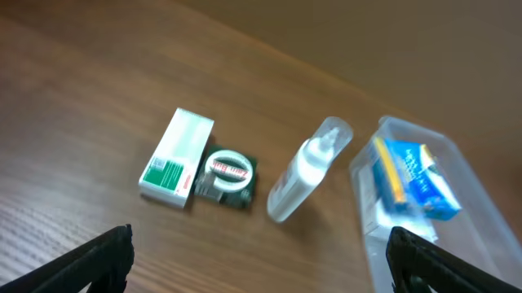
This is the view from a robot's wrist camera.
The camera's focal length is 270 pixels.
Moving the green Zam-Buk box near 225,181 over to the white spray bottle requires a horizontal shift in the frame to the right.
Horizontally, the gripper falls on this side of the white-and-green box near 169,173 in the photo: right
